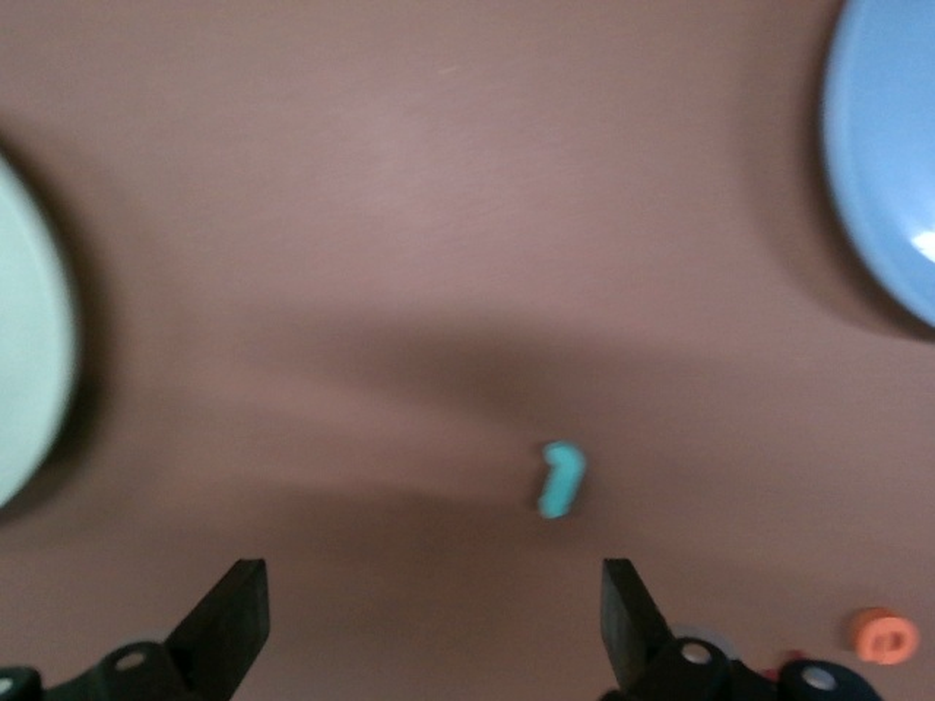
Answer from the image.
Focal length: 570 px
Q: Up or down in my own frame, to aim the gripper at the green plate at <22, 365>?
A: Up
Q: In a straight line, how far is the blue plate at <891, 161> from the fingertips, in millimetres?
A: 232 mm
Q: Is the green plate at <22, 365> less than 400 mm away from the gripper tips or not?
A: Yes
